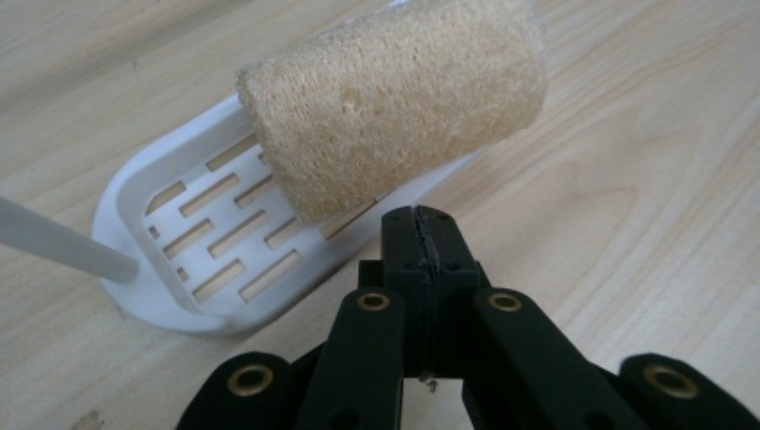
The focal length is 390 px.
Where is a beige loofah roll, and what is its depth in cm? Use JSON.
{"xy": [413, 85], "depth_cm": 9.5}
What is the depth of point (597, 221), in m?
0.137
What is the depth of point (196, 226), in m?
0.128
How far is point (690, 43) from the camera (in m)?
0.169
